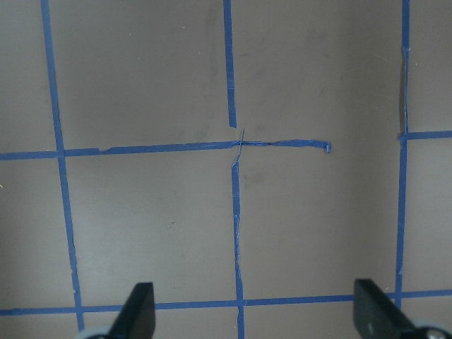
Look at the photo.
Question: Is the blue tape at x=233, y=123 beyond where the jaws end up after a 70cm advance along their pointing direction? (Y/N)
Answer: N

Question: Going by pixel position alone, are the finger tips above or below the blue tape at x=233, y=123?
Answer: below

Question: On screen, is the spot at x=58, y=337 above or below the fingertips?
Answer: below

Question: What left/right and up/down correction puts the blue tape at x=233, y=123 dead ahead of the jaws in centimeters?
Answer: 0.7cm left, then 9.2cm up

